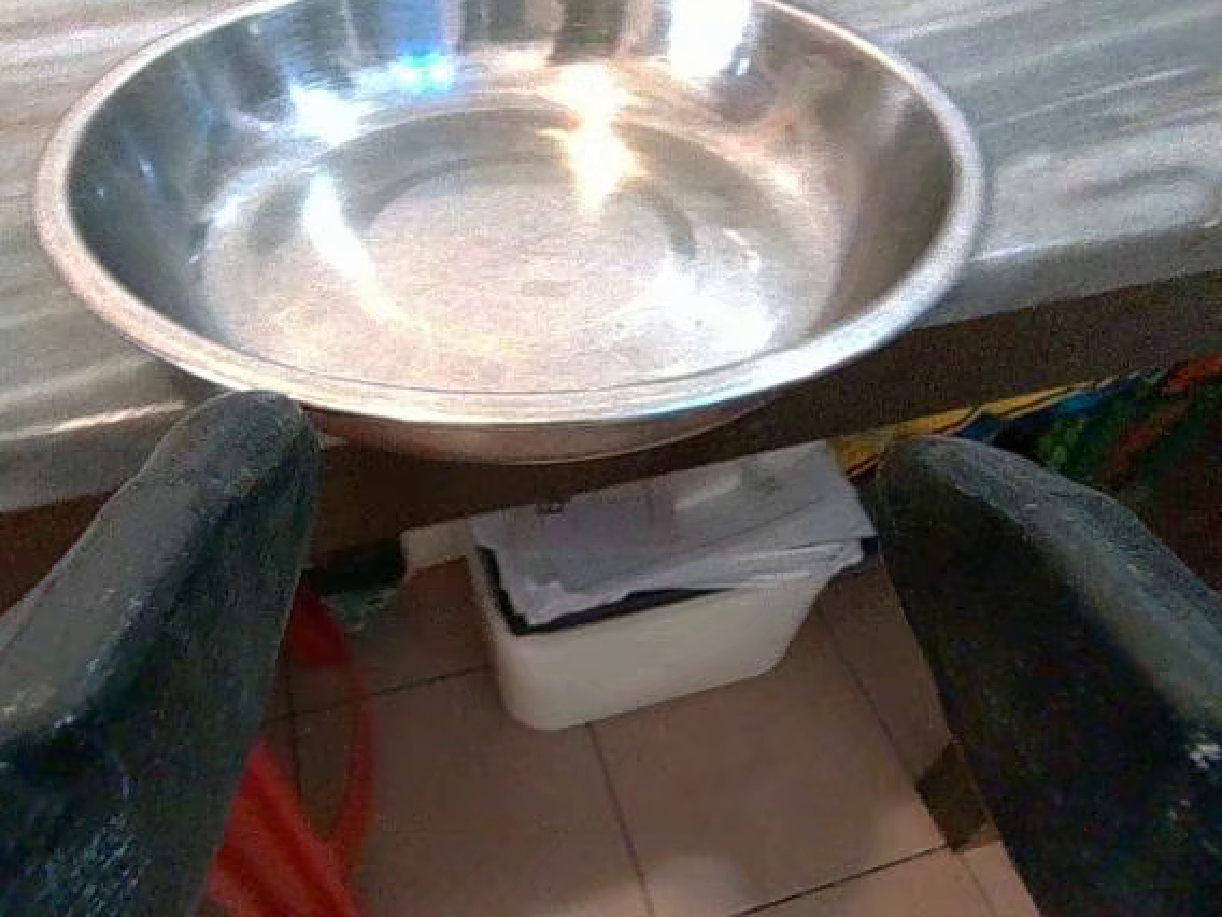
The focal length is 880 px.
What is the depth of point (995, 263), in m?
0.173
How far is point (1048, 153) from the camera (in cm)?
20.0
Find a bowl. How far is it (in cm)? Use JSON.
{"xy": [515, 205], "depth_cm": 19.2}
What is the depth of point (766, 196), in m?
0.190
